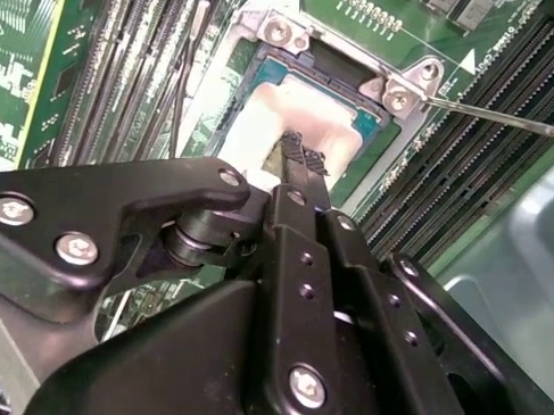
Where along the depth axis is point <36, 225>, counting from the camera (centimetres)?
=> 6.8 cm
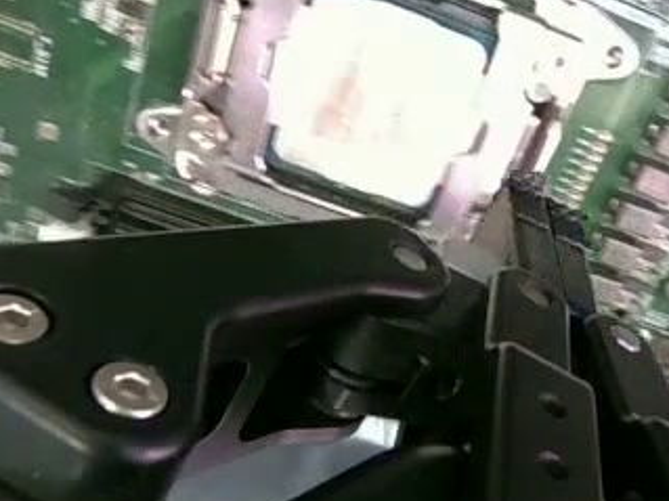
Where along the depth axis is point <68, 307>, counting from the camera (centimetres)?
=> 8.0 cm
